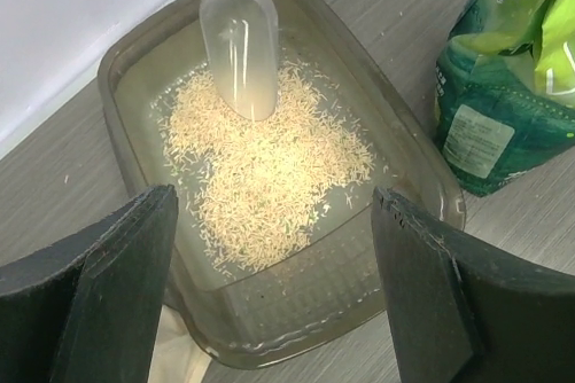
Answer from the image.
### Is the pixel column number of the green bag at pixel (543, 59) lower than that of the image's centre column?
No.

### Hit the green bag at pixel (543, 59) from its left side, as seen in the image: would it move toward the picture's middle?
No.

